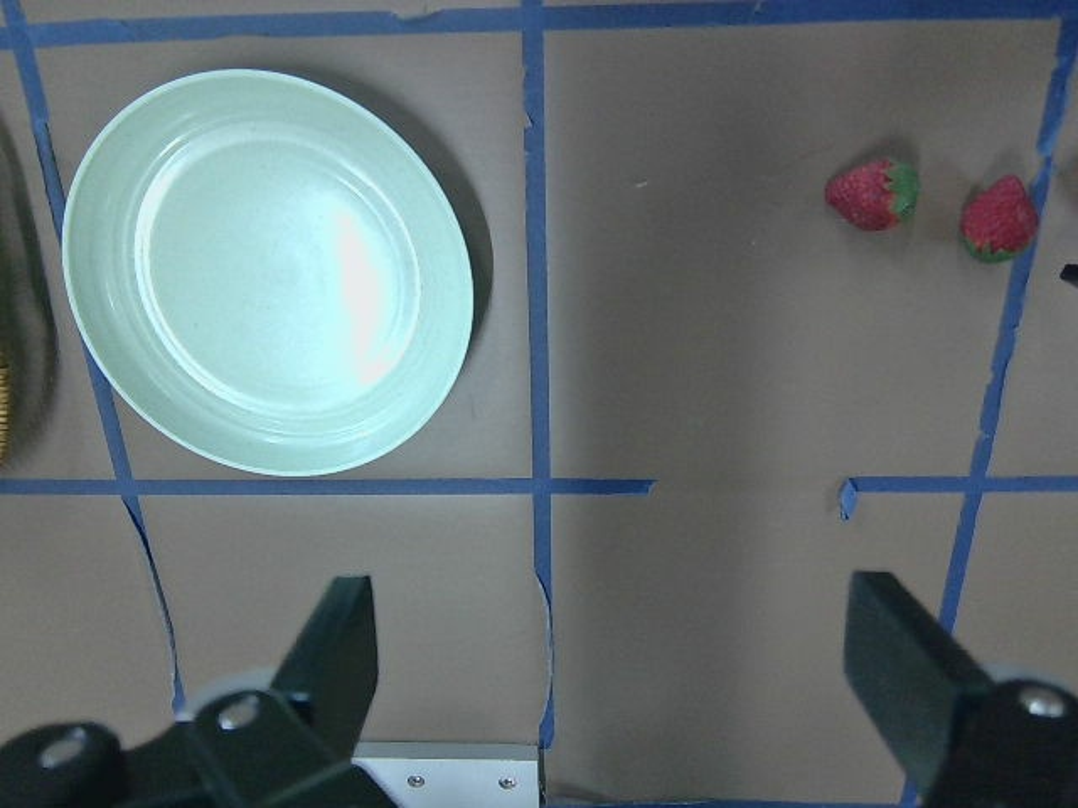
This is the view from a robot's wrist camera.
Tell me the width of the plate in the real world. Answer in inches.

7.7 inches

